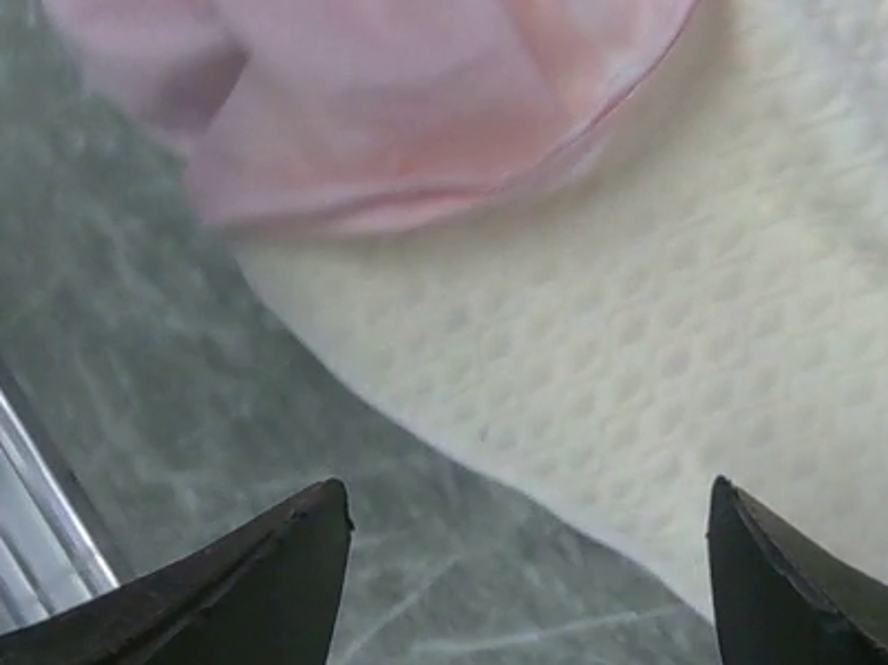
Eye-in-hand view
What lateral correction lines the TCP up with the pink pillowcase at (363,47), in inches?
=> 1.9 inches to the left, approximately.
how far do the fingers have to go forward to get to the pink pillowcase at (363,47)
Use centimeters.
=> About 14.6 centimeters, forward only.
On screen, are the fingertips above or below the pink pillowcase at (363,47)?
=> The fingertips appear below the pink pillowcase at (363,47) in the camera image.
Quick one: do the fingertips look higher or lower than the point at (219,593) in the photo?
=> In the photo, the fingertips appear higher than the point at (219,593).
